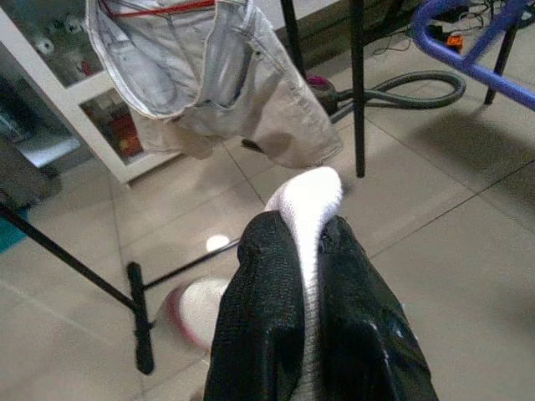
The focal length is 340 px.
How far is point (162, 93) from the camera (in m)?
0.636
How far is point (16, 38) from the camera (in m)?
0.969
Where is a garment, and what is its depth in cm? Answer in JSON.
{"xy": [211, 70], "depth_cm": 51.1}
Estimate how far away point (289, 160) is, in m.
0.712
